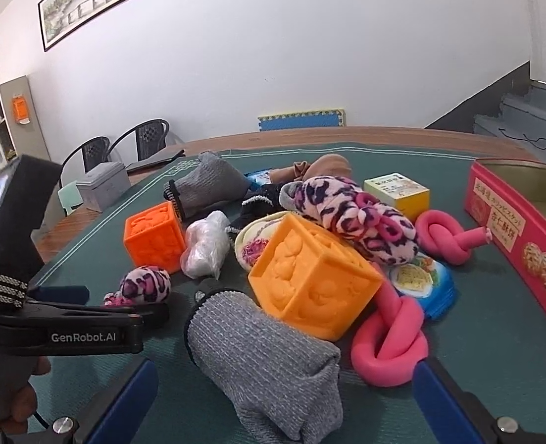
Prompt: Estimate the extra distance from the camera to the small yellow box at x=397, y=189 compared with the spot at pixel x=371, y=227.
A) 12.3 cm
B) 7.6 cm
Response: B) 7.6 cm

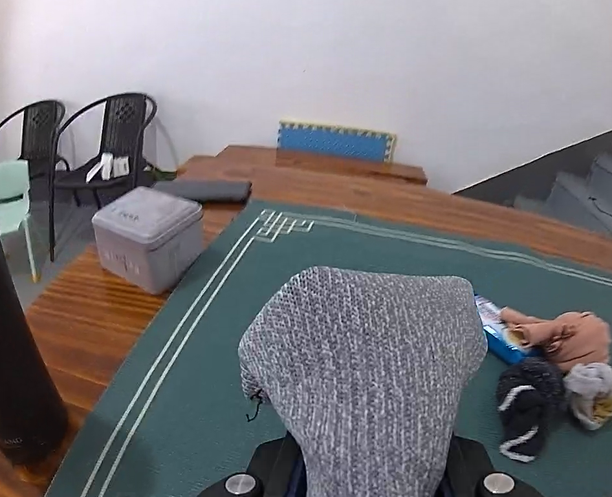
Prompt: Estimate the extra distance from the camera to the grey box at x=148, y=238 compared with the green mat at x=184, y=432.
A) 11.1 cm
B) 16.4 cm
Response: A) 11.1 cm

